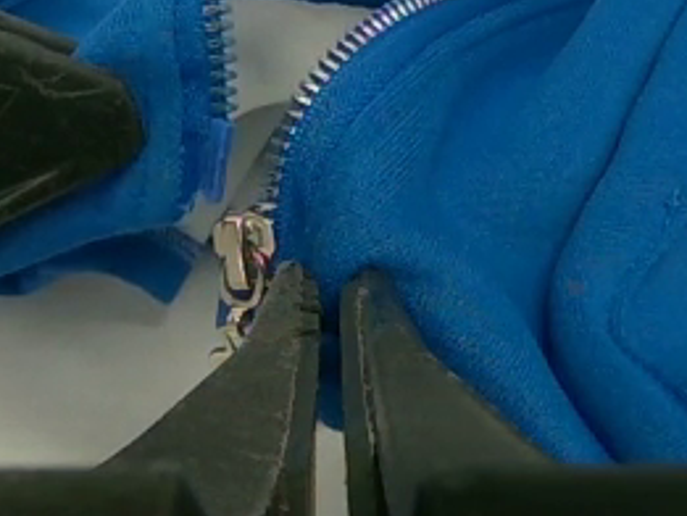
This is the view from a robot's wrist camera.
What depth would a depth sensor at the camera report for the spot at column 188, row 114?
Answer:
approx. 0.156 m
Quick one: depth of the spot at column 159, row 325?
Answer:
approx. 0.331 m
Looking at this photo, is the spot at column 561, row 72 or the spot at column 264, row 401 farther from where the picture was taken?
Answer:
the spot at column 561, row 72
From where the camera sits, does the spot at column 225, row 125 lie nearer than the spot at column 261, row 346?
Answer:
no
What depth would a depth sensor at the camera report for the spot at column 651, row 198?
Answer:
approx. 0.182 m
Measure the spot at column 561, row 72 to the spot at column 264, row 401, straight line.
Answer:
approx. 0.107 m
